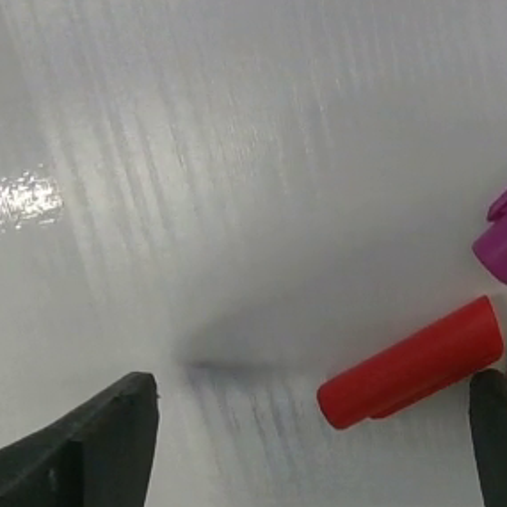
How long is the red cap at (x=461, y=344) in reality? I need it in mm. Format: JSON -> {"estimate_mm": 41}
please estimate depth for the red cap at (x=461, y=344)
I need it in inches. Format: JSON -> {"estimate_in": 5.5}
